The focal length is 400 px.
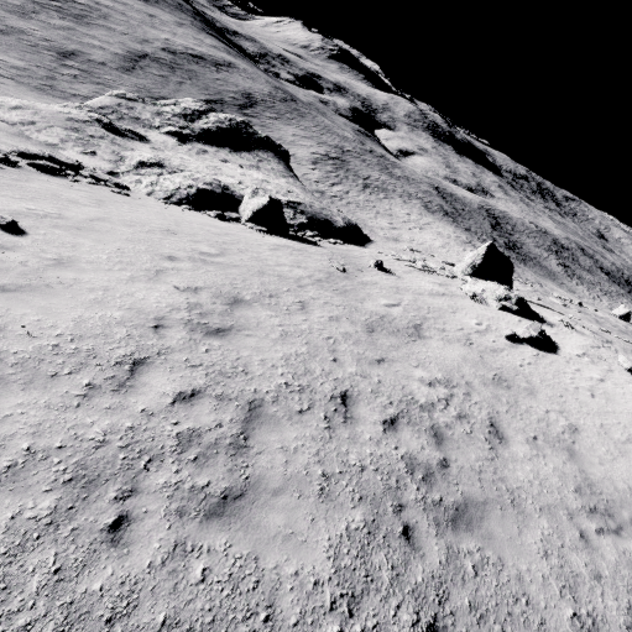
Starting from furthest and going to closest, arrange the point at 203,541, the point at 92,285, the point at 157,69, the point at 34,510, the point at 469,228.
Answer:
the point at 469,228 > the point at 157,69 > the point at 92,285 > the point at 203,541 > the point at 34,510

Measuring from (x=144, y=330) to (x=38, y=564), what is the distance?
4376mm

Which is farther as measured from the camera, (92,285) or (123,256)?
(123,256)

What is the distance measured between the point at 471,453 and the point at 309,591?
5.00m

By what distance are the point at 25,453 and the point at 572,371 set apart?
51.2 ft

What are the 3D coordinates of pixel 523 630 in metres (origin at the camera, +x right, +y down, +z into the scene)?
(2.90, 4.35, 5.87)

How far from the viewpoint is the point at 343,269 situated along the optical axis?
651 inches

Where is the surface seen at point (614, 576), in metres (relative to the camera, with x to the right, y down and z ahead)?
(5.27, 4.58, 7.39)

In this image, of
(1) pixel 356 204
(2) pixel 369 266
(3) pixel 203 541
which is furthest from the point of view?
(1) pixel 356 204

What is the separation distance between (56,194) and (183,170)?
1496 cm

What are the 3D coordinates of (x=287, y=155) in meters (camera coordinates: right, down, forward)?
(-3.13, -17.84, 42.45)

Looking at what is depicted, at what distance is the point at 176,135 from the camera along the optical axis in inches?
1344

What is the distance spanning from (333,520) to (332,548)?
41 cm

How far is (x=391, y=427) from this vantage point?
8314mm

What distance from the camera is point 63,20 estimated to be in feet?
188

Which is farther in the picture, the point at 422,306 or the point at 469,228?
the point at 469,228

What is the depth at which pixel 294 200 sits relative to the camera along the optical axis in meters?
28.5

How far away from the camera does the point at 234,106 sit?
63.4 m

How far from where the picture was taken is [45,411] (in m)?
5.50

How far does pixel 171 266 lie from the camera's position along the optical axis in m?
11.0

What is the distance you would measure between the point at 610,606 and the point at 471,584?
2.75 meters

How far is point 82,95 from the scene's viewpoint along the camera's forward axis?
127 ft

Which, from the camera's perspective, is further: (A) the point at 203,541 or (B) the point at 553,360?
(B) the point at 553,360
